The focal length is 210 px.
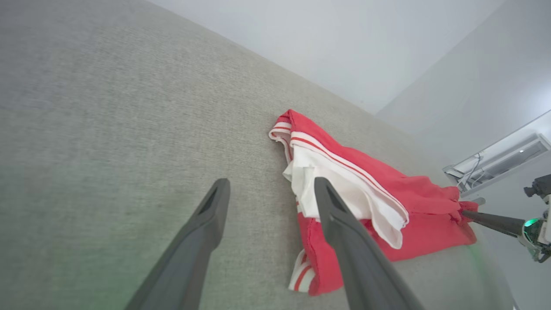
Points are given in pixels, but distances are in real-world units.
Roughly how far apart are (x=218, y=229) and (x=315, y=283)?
0.317 ft

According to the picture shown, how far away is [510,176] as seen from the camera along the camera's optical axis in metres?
1.16

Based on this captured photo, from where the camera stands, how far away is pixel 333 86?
0.69m

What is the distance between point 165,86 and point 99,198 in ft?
0.38

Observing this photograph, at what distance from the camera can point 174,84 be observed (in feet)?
0.67

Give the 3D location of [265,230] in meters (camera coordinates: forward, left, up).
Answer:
(0.167, 0.008, -0.060)

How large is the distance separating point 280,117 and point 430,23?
62.3 centimetres

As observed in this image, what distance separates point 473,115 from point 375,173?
100.0cm

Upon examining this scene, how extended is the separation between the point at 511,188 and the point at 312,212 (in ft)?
5.44

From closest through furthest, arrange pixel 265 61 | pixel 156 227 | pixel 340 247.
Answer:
pixel 340 247 < pixel 156 227 < pixel 265 61

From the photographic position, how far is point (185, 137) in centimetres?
17.6

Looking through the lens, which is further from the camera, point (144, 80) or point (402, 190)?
point (402, 190)

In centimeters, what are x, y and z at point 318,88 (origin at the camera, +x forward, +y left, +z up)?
(40.7, -8.2, 12.7)

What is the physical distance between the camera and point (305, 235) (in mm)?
161

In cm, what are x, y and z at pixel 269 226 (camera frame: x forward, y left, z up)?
(17.1, 0.4, -5.8)

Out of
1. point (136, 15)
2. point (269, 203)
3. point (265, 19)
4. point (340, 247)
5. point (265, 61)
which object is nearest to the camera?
point (340, 247)

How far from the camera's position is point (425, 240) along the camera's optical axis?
0.28 metres

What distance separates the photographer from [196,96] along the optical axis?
20.9 centimetres

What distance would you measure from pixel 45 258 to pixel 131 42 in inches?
7.89

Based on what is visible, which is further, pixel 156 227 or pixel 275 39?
pixel 275 39

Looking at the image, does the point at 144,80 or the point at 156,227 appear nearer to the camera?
the point at 156,227

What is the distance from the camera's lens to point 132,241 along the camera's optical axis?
119 millimetres

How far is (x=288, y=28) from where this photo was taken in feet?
1.75
